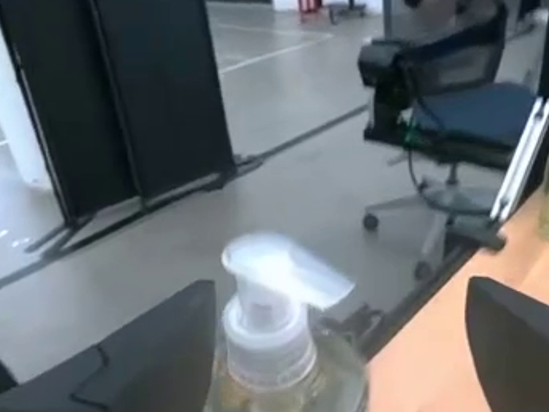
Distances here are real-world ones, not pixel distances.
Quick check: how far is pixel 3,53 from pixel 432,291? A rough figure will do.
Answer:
approximately 214 centimeters
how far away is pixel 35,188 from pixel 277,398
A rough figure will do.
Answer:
approximately 266 centimeters
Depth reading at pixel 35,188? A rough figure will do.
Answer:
approximately 254 centimeters
